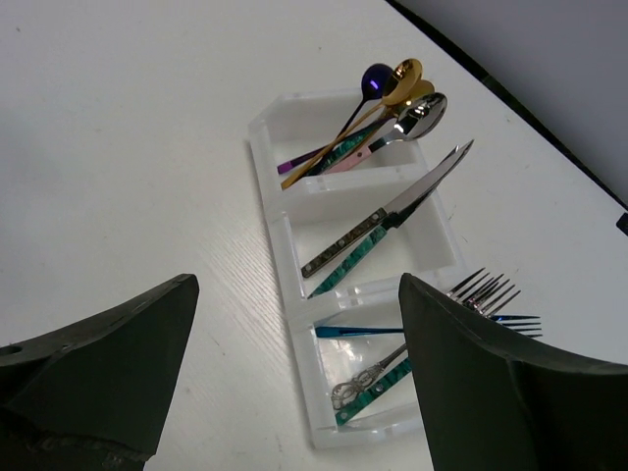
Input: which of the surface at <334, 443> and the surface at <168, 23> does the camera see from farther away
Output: I think the surface at <168, 23>.
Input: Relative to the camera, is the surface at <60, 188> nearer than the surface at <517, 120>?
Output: Yes.
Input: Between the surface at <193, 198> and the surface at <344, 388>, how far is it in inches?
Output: 10.7 inches or so.
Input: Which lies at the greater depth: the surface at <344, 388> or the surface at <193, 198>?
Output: The farther one is the surface at <193, 198>.
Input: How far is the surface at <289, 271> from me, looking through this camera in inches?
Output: Somewhere near 15.7 inches.
